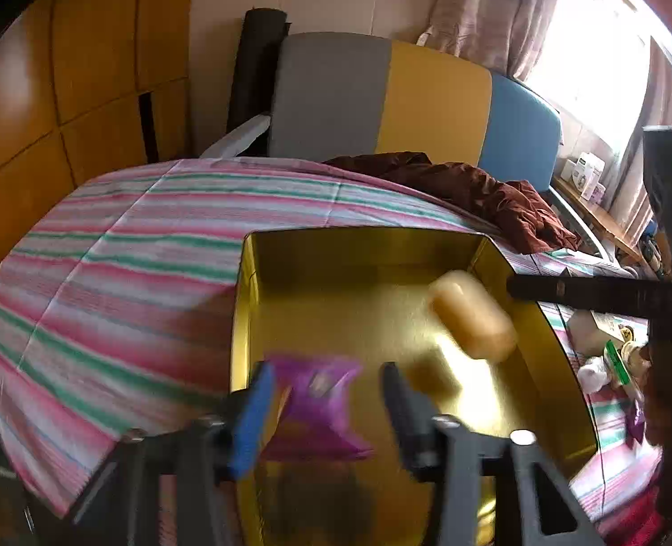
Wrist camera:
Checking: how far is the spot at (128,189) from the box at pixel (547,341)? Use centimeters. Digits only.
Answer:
66.8
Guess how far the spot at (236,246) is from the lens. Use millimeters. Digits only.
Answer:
307
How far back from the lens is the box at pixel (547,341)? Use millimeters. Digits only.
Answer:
204
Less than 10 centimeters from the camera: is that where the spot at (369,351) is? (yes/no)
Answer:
No.
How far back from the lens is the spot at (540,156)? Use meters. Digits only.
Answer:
0.799
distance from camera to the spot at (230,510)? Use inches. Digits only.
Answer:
4.8
